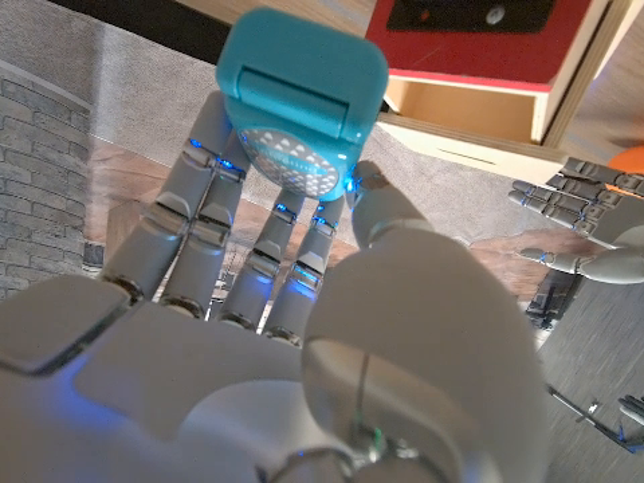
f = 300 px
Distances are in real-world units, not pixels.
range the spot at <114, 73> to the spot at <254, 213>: 13 inches
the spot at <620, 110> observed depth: 17 inches
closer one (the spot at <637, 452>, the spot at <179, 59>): The spot at <179, 59>
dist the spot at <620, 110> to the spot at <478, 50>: 15 inches
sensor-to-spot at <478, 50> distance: 7 inches
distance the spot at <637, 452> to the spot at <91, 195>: 101 inches
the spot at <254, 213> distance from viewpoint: 24 inches
